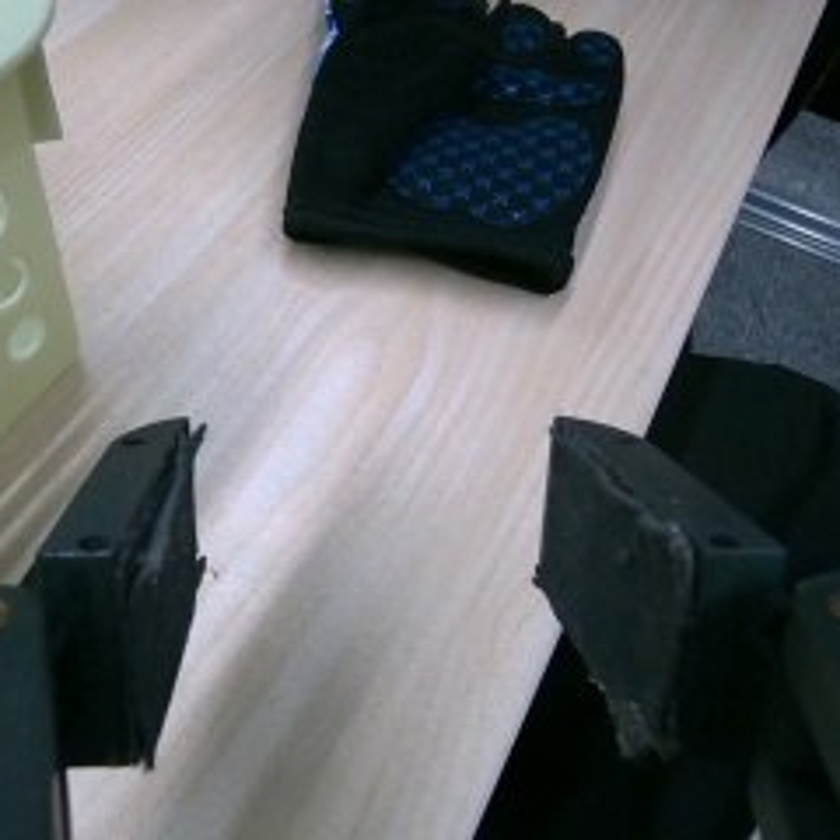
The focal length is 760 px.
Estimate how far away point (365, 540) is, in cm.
14.9
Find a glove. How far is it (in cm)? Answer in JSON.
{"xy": [456, 124], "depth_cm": 20.3}
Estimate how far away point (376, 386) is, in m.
0.168
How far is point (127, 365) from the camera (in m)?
0.166
